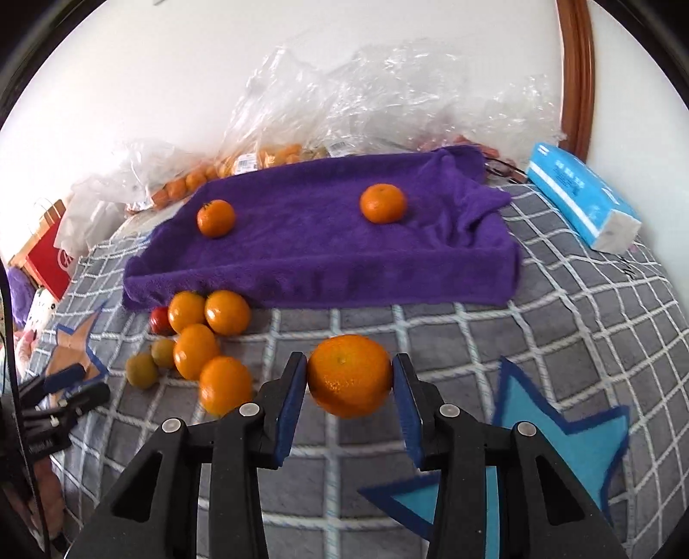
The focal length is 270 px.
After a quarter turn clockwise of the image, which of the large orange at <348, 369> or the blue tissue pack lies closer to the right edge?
the blue tissue pack

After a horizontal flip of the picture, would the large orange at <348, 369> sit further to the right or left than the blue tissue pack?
right

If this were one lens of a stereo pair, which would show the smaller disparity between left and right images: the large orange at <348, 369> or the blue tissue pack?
the blue tissue pack

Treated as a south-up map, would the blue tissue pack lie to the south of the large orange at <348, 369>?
yes

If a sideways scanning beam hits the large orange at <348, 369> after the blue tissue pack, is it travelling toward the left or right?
left

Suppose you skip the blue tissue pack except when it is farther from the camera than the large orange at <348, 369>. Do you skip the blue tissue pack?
no

